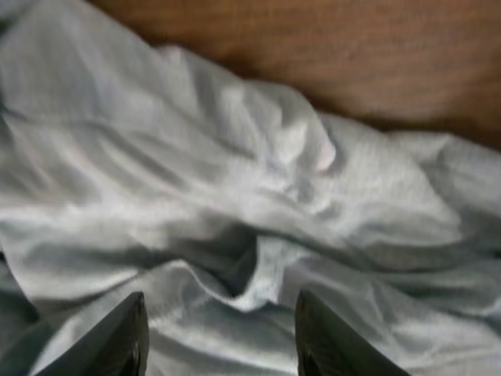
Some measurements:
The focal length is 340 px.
- how far ahead along the gripper direction is the light garment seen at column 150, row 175
[A] 3.8 cm
[B] 0.4 cm
[C] 1.7 cm
[D] 0.8 cm
- [A]
- Horizontal alignment with the light garment requires moving which way, left or right?
[A] left
[B] right
- [A]
